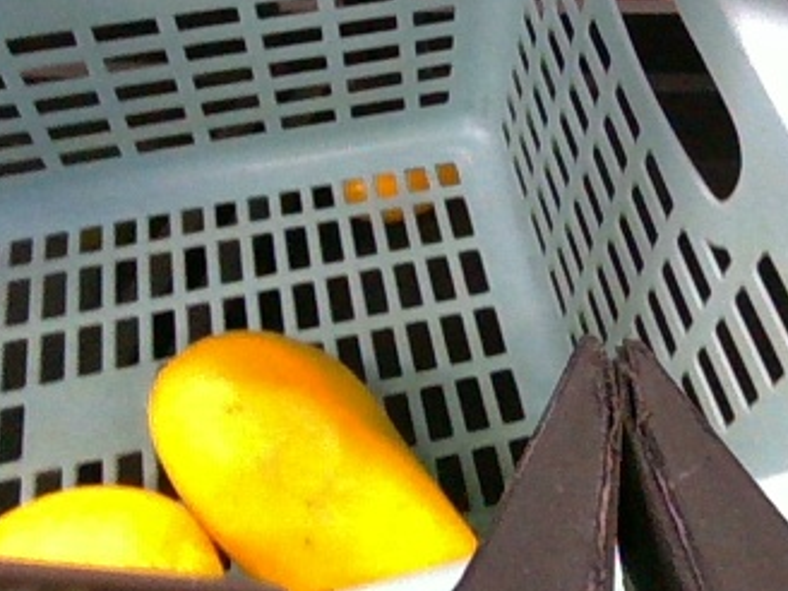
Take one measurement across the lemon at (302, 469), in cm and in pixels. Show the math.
Physical span: about 6.1 cm
Endpoints: (213, 536), (381, 412)
Span in the image = sqrt((381 - 213)^2 + (536 - 412)^2) = 209 px
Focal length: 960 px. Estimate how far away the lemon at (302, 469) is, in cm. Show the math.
Distance = focal length * physical span / span in the image = 960 * 6.1 / 209 = 28.0 cm
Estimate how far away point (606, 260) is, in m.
0.317
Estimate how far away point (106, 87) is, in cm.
37.4
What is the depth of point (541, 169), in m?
0.372
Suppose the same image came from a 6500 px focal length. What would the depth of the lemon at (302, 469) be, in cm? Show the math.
Distance = focal length * physical span / span in the image = 6500 * 6.1 / 209 = 189.7 cm
